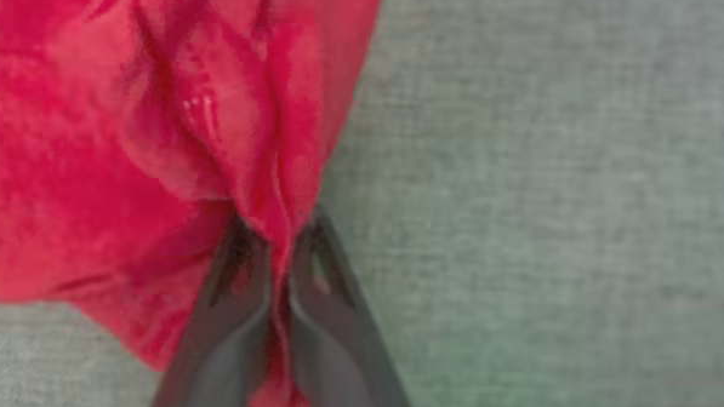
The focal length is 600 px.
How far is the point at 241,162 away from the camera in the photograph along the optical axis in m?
0.089

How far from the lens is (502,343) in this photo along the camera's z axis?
10.6 centimetres

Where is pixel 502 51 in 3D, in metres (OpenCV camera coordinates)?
(0.022, -0.024, 0.097)

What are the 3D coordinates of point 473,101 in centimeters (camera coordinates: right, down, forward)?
(1.8, -1.7, 9.8)

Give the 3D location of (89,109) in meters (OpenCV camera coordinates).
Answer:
(-0.043, -0.015, 0.089)

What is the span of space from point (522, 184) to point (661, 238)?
0.025 meters

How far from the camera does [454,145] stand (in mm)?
99

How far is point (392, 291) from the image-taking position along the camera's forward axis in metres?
0.103

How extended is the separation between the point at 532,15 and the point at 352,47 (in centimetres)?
2.9

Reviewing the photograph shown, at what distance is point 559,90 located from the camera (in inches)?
3.92

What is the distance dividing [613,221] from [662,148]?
0.55 inches

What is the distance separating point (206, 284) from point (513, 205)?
5.2 centimetres

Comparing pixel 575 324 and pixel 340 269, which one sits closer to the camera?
pixel 340 269

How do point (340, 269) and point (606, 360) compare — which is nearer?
point (340, 269)

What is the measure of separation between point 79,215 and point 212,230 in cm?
2.2

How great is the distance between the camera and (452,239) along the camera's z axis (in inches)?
4.01

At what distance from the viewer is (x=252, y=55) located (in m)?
0.090

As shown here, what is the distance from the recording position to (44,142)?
0.089 metres

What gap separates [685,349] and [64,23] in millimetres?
117

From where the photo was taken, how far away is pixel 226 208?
3.68 inches
